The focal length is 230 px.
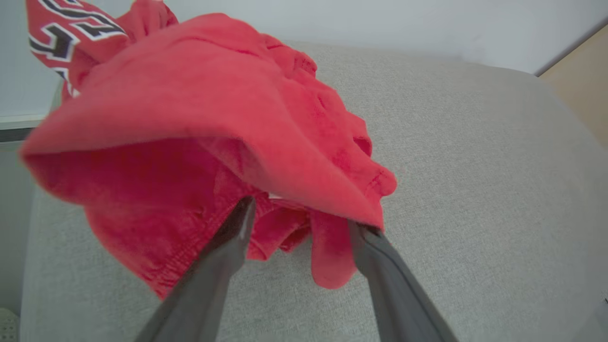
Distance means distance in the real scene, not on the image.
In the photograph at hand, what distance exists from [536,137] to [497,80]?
0.123 meters

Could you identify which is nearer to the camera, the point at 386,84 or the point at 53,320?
the point at 53,320

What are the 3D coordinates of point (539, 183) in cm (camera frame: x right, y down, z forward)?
(28.9, -0.8, 26.6)

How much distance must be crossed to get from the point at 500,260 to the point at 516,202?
8.0 centimetres

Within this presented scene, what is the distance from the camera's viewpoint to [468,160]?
0.253 metres

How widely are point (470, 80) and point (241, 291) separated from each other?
1.383 ft

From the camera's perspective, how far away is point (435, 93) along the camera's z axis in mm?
301

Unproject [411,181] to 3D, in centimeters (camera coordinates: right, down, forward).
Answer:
(10.7, -0.8, 22.4)

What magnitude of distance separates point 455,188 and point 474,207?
0.025 metres

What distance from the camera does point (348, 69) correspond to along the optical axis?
0.950ft

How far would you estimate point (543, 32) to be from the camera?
0.520 meters

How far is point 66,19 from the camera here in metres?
0.109

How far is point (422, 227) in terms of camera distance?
0.205 m

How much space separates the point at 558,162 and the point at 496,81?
158 millimetres

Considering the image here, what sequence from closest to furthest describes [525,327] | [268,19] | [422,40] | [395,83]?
[525,327] < [395,83] < [268,19] < [422,40]

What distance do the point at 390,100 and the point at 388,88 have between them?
2.5 centimetres

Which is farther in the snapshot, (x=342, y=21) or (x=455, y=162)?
(x=342, y=21)

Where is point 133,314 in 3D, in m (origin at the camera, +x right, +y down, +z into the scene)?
(-0.114, 0.085, 0.154)

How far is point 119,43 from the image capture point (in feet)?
0.379

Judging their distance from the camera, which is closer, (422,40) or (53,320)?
(53,320)

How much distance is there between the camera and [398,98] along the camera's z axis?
0.912ft

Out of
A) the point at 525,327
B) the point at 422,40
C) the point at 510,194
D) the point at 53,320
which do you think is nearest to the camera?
the point at 53,320

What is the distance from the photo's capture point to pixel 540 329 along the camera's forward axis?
7.30 inches
